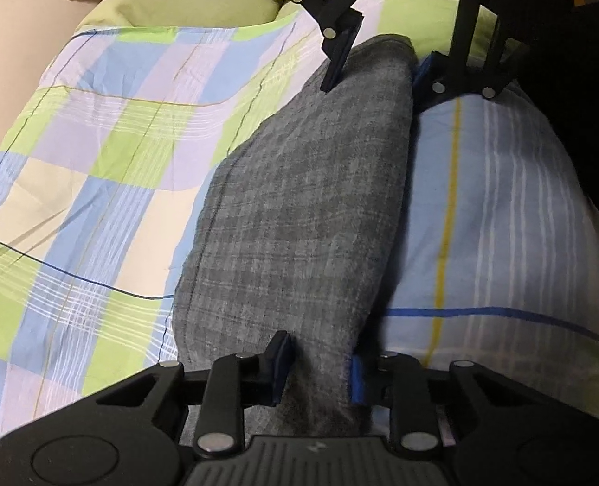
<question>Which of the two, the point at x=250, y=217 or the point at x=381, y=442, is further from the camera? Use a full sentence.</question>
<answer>Between the point at x=381, y=442 and the point at x=250, y=217, the one that lies farther from the camera is the point at x=250, y=217.</answer>
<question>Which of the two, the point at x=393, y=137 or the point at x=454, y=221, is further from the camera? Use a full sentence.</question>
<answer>Between the point at x=454, y=221 and the point at x=393, y=137, the one that lies farther from the camera is the point at x=393, y=137.</answer>
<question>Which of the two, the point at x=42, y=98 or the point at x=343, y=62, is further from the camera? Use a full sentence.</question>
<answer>Between the point at x=343, y=62 and the point at x=42, y=98, the one that lies farther from the camera is the point at x=42, y=98.</answer>
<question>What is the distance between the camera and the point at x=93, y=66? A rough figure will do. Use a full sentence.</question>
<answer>By my estimate, the point at x=93, y=66 is 58 centimeters from the camera.</answer>
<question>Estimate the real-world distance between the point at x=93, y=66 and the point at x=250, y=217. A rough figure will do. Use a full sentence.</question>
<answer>Measured in 3D, the distance from the point at x=93, y=66 to the point at x=250, y=217 is 66 centimeters.</answer>
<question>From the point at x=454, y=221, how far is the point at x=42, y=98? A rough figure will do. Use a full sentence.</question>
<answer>The Euclidean distance from the point at x=454, y=221 to the point at x=42, y=98 measures 79 centimeters.</answer>
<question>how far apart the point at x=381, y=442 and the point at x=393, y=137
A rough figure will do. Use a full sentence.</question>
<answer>The straight-line distance between the point at x=381, y=442 and the point at x=393, y=137 is 14 centimeters.</answer>
